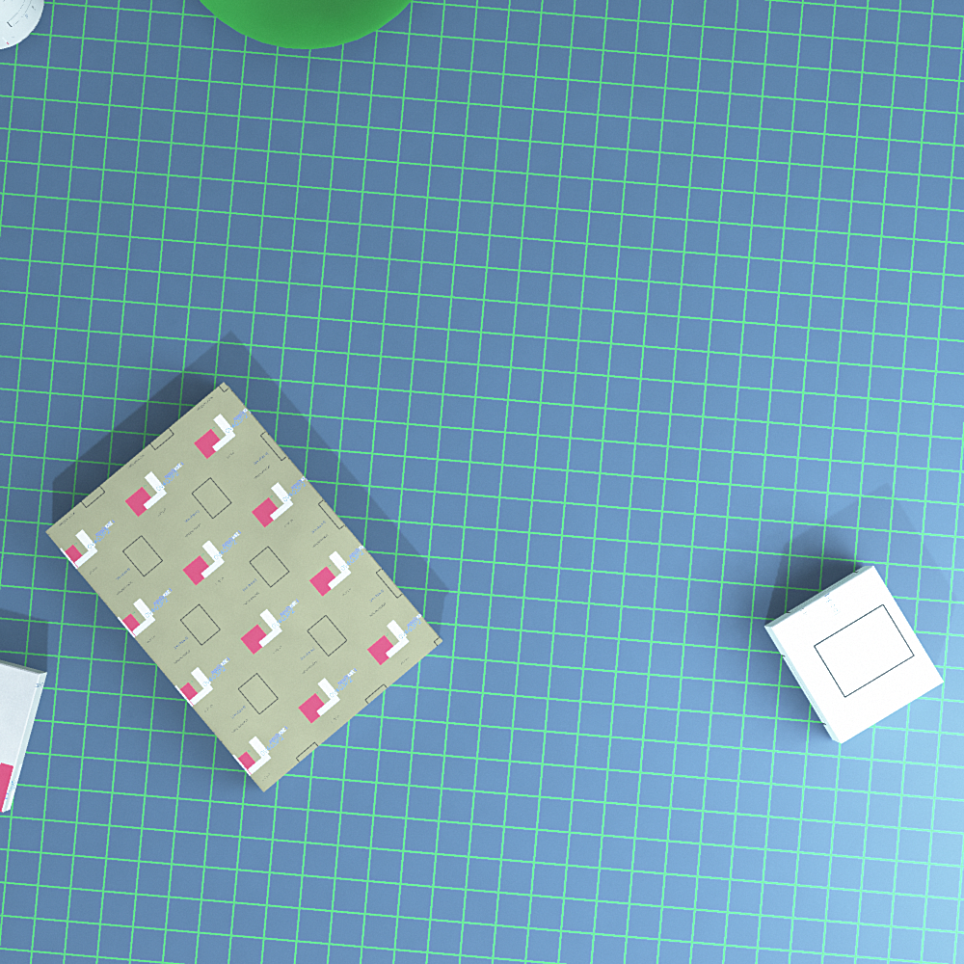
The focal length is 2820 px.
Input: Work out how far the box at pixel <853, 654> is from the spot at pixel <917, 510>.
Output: The distance is about 0.11 meters.
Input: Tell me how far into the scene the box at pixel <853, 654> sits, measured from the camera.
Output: 1.67 meters, roughly.
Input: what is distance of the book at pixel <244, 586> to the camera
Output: Roughly 1.69 meters from the viewpoint.
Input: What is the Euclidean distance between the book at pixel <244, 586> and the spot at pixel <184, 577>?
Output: Just about 0.04 meters.
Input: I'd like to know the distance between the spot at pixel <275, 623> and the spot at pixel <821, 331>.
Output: Around 0.38 meters.
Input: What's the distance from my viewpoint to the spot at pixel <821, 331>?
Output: I'd say 1.72 meters.
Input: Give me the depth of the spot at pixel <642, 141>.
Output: Looks like 1.73 meters.
